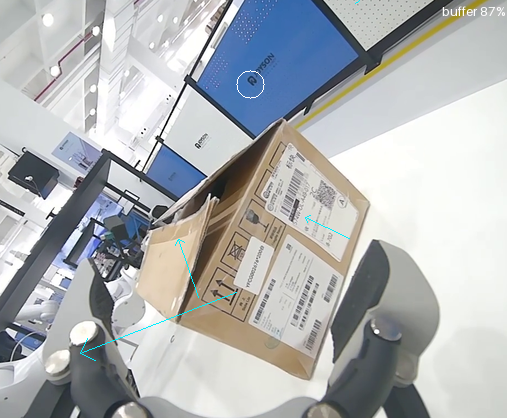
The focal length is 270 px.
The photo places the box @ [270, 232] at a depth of 27 cm.
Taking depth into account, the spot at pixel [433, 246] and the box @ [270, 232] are 16 cm apart.
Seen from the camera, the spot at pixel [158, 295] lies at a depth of 29 cm.
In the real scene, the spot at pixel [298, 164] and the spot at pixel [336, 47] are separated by 240 cm, point to point.
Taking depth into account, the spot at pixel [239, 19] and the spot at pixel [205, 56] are 55 cm apart.
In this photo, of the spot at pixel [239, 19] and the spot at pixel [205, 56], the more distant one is the spot at pixel [205, 56].
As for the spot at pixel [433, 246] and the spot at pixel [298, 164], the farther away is the spot at pixel [298, 164].
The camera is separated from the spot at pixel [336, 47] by 226 cm.
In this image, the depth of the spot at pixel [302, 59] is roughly 244 cm.
